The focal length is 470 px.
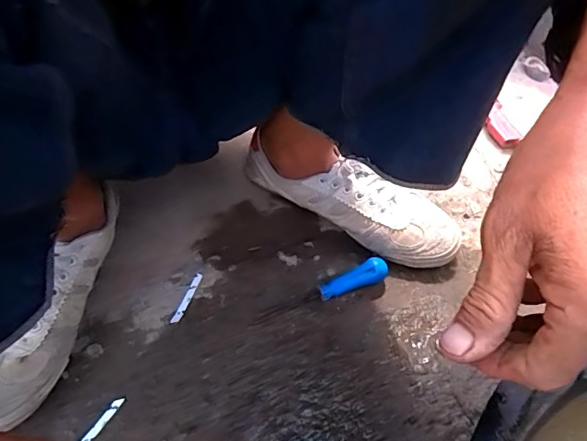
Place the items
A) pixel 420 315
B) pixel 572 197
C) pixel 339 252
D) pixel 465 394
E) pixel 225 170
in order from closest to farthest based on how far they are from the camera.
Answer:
pixel 572 197 < pixel 465 394 < pixel 420 315 < pixel 339 252 < pixel 225 170

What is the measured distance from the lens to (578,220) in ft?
0.568

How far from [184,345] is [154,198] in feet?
0.606

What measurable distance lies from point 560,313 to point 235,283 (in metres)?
0.356

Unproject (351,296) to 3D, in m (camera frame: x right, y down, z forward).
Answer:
(0.061, 0.080, 0.486)

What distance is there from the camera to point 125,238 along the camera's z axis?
0.524 meters

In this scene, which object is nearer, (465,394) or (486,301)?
(486,301)

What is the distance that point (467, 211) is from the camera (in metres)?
0.575

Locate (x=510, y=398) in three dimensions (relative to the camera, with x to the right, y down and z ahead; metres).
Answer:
(0.139, 0.114, 0.290)

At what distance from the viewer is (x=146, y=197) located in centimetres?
55.2

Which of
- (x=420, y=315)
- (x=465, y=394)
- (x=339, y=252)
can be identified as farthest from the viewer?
(x=339, y=252)

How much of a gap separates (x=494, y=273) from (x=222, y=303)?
327 mm

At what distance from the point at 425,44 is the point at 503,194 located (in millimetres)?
95

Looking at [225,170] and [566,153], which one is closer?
[566,153]

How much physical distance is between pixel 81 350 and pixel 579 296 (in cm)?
41.9

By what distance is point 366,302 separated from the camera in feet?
1.583

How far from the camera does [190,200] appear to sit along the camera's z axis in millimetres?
559

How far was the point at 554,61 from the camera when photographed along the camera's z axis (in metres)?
0.236

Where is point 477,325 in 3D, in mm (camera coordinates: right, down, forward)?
(82, 47, 203)

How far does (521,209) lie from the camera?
0.193 m

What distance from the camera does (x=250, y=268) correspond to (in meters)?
0.502

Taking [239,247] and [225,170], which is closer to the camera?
[239,247]

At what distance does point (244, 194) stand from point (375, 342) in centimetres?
23.7
